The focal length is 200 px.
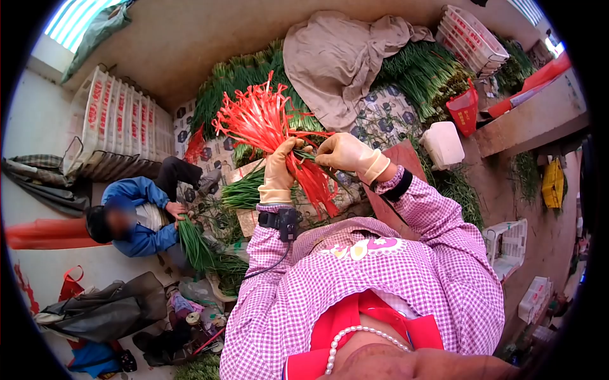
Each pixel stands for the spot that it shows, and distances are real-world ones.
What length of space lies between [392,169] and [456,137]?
3.999ft

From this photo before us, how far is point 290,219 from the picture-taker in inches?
14.98

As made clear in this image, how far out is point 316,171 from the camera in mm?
435

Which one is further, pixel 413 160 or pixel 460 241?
pixel 413 160

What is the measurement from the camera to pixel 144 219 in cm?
95.1

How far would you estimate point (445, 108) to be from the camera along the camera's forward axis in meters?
1.185

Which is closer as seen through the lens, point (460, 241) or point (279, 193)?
point (460, 241)

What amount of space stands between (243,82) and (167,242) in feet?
4.179

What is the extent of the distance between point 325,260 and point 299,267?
0.138 feet

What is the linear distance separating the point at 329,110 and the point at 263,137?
1.038m

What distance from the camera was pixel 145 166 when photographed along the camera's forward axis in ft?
3.757

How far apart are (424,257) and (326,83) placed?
1370 millimetres

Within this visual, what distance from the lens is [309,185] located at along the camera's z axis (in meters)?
0.428

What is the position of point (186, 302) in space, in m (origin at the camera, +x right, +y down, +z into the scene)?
(-0.953, 0.992, 1.238)

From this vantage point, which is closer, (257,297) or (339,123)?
(257,297)

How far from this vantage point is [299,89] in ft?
4.234

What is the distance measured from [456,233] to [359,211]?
3.663 feet

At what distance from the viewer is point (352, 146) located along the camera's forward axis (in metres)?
0.346

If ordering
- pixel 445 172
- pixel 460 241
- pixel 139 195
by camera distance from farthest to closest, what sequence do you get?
1. pixel 445 172
2. pixel 139 195
3. pixel 460 241

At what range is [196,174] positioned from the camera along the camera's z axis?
123.8 centimetres

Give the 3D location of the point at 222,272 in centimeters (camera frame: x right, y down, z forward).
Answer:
(-56.0, 63.9, 126.1)

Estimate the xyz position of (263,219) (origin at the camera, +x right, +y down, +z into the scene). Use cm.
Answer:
(-7.4, 7.2, 41.1)

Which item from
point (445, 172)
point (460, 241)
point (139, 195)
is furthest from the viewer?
point (445, 172)
